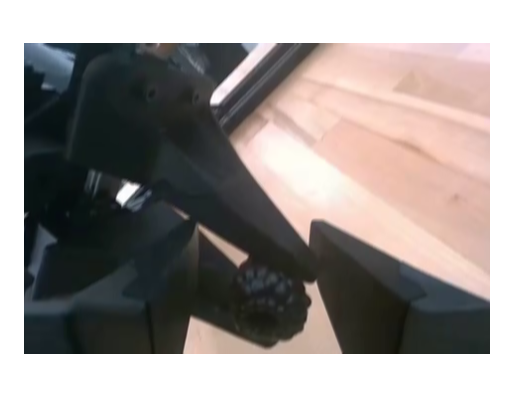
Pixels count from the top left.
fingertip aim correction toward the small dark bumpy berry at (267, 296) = 0.0 cm to the right, 0.6 cm down
